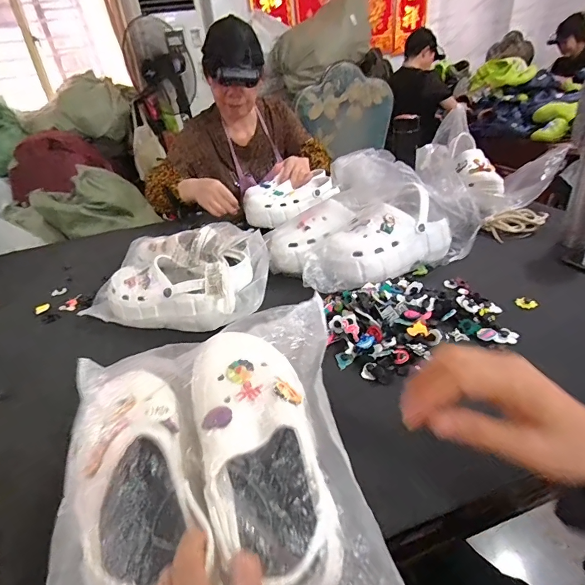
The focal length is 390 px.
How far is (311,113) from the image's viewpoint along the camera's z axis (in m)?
1.573

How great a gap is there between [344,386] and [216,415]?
232mm

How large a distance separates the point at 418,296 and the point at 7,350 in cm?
68.0

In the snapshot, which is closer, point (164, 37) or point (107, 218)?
point (107, 218)

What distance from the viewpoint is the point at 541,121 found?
6.691 ft

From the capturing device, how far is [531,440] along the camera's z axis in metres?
0.237

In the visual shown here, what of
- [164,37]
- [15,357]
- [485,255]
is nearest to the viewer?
[15,357]

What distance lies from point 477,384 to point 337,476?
5.49 inches

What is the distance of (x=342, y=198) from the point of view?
0.734 meters

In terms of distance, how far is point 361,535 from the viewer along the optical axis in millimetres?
285

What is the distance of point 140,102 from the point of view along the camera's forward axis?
2.512 meters

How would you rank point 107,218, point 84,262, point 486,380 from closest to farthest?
point 486,380 < point 84,262 < point 107,218

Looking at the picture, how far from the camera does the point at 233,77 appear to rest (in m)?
0.998

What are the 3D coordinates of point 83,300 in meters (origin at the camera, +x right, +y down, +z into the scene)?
(-0.415, 0.015, 0.763)

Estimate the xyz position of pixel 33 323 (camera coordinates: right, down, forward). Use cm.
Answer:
(-47.2, 5.7, 69.9)

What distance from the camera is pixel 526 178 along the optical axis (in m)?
0.872

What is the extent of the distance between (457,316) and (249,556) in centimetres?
45.4

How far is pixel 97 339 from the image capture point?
25.42 inches

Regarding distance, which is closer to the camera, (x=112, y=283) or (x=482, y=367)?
(x=482, y=367)

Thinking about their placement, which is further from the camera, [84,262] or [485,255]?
[84,262]

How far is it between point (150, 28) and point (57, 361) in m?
2.475

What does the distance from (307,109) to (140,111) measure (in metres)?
1.442

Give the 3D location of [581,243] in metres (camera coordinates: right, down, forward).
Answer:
(0.541, -0.090, 0.751)
